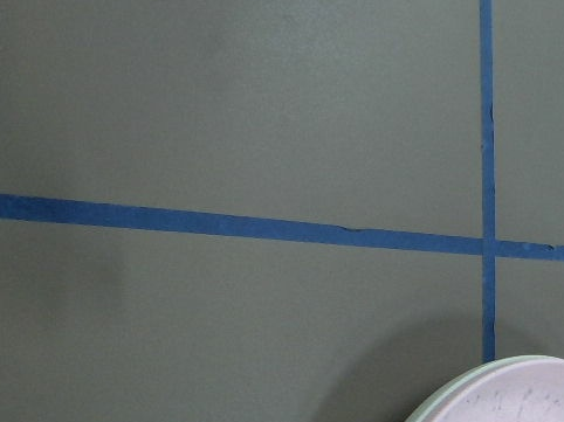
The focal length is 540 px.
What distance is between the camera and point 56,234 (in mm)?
225

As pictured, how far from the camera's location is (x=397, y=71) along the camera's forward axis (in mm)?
307

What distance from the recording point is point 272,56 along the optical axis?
27.5cm

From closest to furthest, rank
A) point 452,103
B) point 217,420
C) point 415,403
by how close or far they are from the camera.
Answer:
point 217,420, point 415,403, point 452,103

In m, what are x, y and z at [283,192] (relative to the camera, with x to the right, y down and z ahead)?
(0.001, -0.009, 0.271)

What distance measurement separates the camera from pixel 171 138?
0.818 feet

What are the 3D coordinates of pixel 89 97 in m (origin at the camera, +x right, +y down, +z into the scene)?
(-0.083, -0.049, 0.236)

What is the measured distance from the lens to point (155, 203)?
9.59 inches

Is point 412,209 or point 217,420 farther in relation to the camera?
point 412,209

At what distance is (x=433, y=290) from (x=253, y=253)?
110 mm

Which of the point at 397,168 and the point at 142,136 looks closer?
the point at 142,136

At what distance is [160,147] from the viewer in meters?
0.247

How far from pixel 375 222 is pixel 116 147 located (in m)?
0.138

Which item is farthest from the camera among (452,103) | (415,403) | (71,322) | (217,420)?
(452,103)

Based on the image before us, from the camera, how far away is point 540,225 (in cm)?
34.5

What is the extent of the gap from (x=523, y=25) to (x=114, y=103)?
10.54 inches

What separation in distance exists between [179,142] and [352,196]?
96 mm

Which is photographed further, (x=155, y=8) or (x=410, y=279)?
(x=410, y=279)

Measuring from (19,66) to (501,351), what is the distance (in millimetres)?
295

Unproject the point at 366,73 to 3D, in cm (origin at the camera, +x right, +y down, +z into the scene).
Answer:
(4.6, -7.6, 29.8)

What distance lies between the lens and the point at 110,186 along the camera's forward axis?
0.775ft

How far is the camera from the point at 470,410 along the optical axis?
28.3cm
